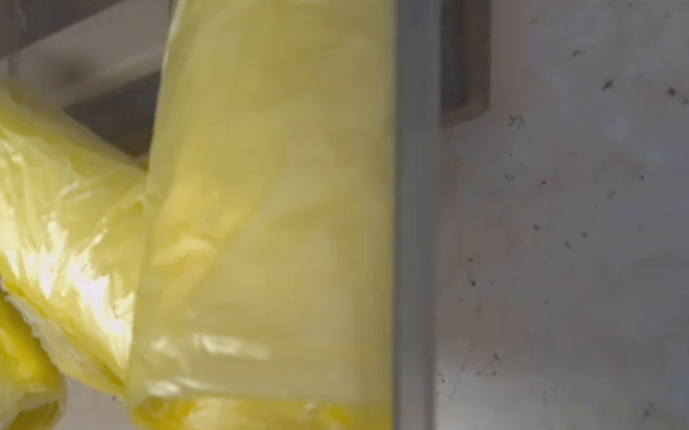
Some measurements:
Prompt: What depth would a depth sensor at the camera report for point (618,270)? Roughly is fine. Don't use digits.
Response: twenty-one centimetres

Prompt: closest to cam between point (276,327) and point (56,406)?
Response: point (276,327)

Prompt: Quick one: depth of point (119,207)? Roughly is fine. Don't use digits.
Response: twelve centimetres

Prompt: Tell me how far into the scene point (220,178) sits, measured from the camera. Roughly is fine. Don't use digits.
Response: ten centimetres

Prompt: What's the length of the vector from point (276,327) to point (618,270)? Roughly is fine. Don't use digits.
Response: fourteen centimetres

